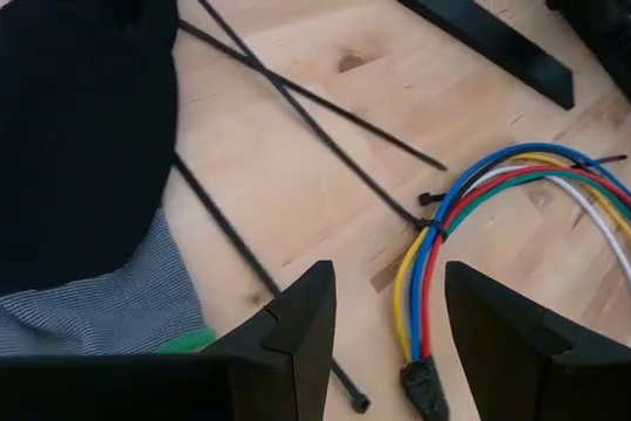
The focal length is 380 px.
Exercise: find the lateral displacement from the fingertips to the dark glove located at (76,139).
Estimate: 5.2in left.

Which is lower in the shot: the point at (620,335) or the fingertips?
In the shot, the point at (620,335) appears lower than the fingertips.

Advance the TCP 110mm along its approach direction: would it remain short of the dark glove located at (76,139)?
no

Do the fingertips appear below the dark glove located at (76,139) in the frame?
Yes.

